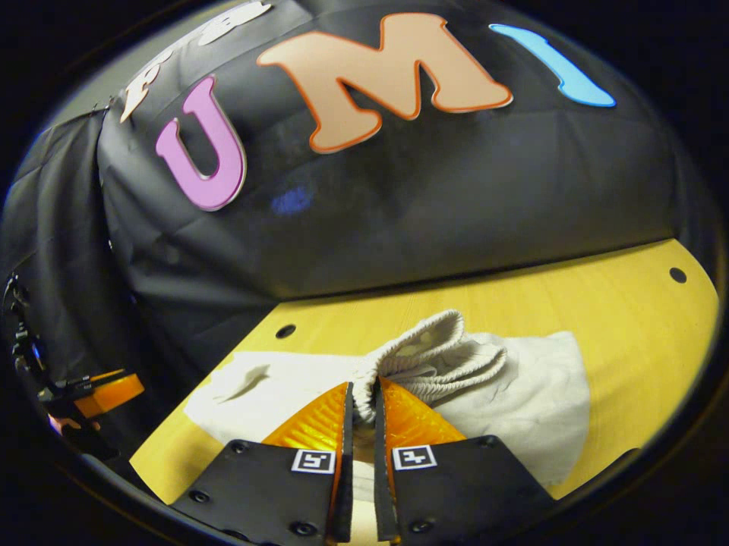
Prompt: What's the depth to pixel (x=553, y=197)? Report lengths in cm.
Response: 27.4 cm.

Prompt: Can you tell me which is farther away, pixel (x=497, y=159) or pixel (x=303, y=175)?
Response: Pixel (x=303, y=175).

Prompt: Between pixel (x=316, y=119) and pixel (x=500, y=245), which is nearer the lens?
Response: Pixel (x=316, y=119).

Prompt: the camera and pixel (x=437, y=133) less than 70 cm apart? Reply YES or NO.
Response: YES.

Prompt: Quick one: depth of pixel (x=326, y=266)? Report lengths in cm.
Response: 44.9 cm.

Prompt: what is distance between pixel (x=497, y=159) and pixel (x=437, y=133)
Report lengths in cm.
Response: 9.5 cm.

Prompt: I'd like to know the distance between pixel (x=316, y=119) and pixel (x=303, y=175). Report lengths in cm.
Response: 10.6 cm.

